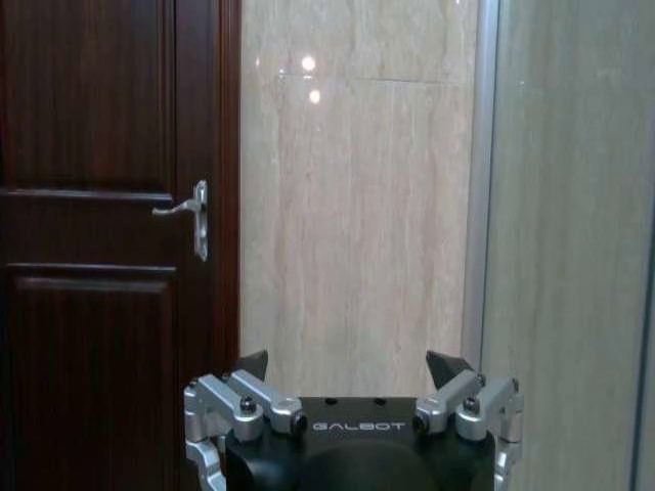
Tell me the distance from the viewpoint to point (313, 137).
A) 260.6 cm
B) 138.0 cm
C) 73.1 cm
C) 73.1 cm
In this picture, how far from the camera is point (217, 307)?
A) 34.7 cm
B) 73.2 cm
B) 73.2 cm
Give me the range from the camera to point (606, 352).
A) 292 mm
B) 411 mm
B) 411 mm
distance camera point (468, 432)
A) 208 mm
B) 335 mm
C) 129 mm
C) 129 mm
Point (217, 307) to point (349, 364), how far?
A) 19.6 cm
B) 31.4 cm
B) 31.4 cm
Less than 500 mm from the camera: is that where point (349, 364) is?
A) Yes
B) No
B) No
